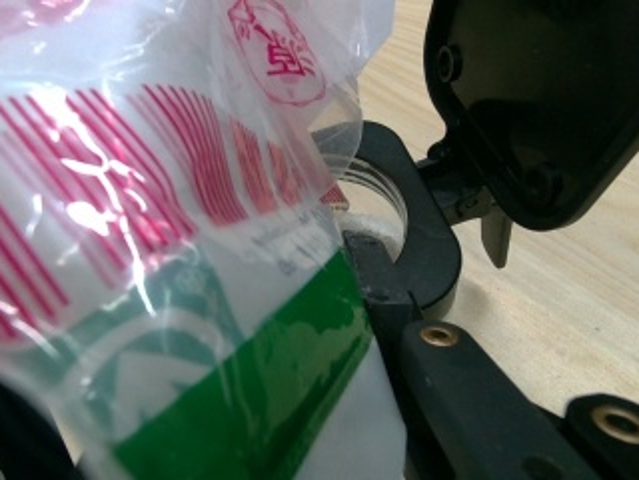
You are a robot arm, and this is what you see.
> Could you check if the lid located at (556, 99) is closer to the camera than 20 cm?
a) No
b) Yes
b
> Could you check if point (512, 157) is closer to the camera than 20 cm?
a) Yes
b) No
a
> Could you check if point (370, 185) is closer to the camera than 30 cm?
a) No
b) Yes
b
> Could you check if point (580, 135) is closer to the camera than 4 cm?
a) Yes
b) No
b
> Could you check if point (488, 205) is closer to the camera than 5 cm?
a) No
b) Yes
a
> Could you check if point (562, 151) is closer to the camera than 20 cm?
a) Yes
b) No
a
